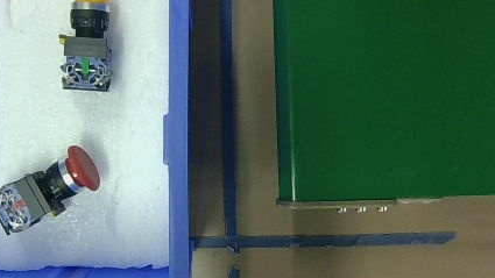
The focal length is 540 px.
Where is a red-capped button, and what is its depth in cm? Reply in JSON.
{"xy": [82, 169], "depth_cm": 40.1}
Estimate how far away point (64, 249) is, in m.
0.434
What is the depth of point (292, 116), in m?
0.383
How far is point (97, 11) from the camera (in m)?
0.399
